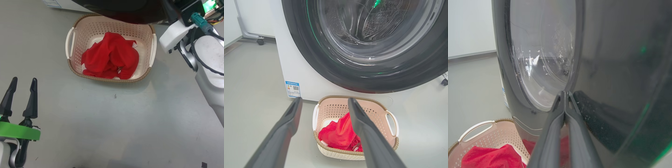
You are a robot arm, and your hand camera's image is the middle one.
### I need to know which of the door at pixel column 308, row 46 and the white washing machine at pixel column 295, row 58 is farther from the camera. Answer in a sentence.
Given the door at pixel column 308, row 46 and the white washing machine at pixel column 295, row 58, the farther one from the lens is the white washing machine.

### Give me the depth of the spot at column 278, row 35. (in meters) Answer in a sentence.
The spot at column 278, row 35 lies at roughly 0.368 m from the camera.

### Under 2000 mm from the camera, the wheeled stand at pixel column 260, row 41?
yes

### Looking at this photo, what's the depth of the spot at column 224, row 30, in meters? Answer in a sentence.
In camera coordinates, the spot at column 224, row 30 has a depth of 0.730 m.

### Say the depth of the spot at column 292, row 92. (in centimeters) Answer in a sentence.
Looking through the camera, the spot at column 292, row 92 is about 55.6 cm away.

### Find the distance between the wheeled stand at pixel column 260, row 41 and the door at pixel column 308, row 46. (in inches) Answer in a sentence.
Between the wheeled stand at pixel column 260, row 41 and the door at pixel column 308, row 46, the distance is 33.8 in.

